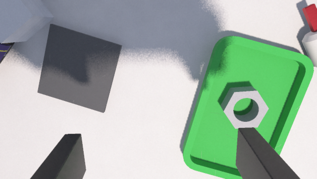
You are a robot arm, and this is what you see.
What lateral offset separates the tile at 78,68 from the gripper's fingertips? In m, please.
Left 0.058 meters
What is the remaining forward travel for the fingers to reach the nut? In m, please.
Approx. 0.067 meters
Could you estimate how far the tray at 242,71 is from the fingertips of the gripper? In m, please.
Approx. 0.098 meters
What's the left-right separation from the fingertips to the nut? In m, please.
Right 0.064 meters
